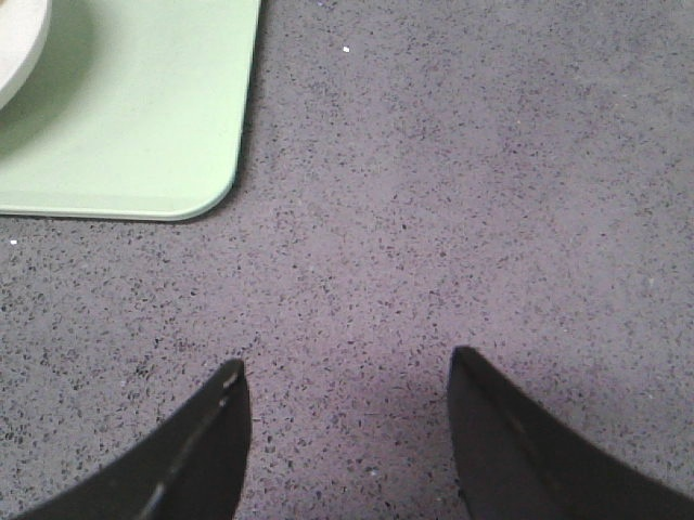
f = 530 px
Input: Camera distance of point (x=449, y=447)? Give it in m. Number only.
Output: 0.242
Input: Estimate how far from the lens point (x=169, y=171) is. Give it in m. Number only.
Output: 0.312
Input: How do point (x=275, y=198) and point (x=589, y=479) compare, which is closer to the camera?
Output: point (x=589, y=479)
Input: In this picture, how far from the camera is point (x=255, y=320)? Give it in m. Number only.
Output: 0.271
